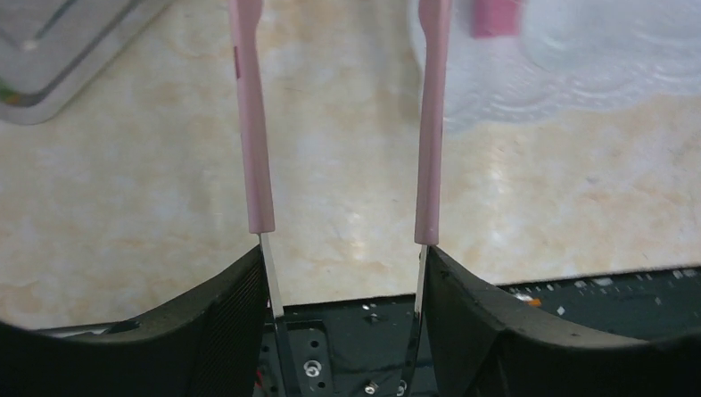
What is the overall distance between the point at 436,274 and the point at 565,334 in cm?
5.9

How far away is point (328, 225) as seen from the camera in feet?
0.946

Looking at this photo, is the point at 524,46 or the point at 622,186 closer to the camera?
the point at 524,46

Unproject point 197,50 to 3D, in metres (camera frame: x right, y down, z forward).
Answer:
(-0.101, -0.097, 0.252)

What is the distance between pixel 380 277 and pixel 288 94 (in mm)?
153

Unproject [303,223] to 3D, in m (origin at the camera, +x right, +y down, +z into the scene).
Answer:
(-0.035, 0.019, 0.287)

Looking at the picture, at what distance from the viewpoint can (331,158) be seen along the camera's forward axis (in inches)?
10.79

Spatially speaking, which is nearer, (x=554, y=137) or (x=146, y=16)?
(x=146, y=16)

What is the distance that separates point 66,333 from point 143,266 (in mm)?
93

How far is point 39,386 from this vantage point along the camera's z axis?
3.9 cm

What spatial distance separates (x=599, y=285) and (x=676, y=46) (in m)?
0.177

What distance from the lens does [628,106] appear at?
26.8cm

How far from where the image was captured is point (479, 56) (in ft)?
0.826

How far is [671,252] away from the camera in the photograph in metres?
0.300

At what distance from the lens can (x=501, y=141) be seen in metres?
0.273

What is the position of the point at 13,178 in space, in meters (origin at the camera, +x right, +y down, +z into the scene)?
(-0.243, -0.014, 0.273)

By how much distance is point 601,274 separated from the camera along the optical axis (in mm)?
304

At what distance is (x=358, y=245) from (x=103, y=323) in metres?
0.218

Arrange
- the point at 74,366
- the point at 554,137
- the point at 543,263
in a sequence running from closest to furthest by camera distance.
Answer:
the point at 74,366 → the point at 554,137 → the point at 543,263

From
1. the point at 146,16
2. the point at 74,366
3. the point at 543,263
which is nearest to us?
the point at 74,366

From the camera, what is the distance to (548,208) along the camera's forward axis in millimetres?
288

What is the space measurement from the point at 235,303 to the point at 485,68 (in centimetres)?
22.5

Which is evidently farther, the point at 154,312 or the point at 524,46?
the point at 524,46
